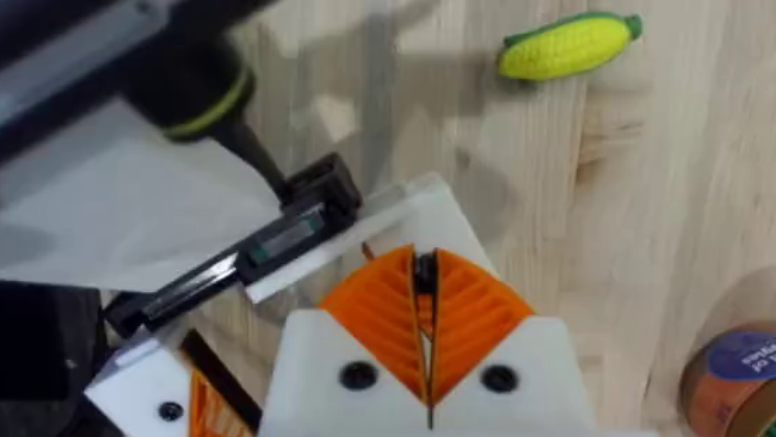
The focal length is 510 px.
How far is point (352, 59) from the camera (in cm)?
34.9
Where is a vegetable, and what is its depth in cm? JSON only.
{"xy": [571, 47], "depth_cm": 32.4}
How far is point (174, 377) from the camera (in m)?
0.214
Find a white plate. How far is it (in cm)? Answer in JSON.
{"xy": [424, 211], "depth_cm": 19.4}
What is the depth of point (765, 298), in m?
0.425
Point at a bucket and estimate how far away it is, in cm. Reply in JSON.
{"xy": [754, 401], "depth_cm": 36.0}
